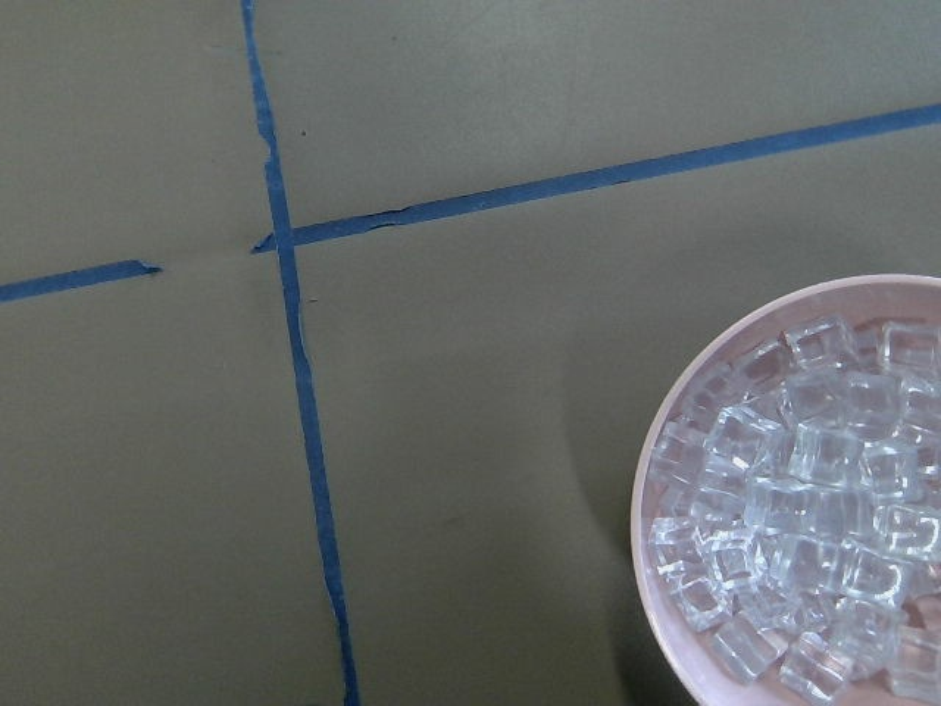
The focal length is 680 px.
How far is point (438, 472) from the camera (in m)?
0.373
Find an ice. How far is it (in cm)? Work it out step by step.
Position in the image: (746, 650)
Endpoints: (726, 623), (770, 667)
Size in the image = sqrt((770 - 726)**2 + (667 - 623)**2) = 62 px
Actual size ~ 2.8 cm
Depth = focal length * actual size / size in the image = 680 * 2.8 / 62 = 30.7 cm
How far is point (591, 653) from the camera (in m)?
0.362
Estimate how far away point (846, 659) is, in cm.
30.7
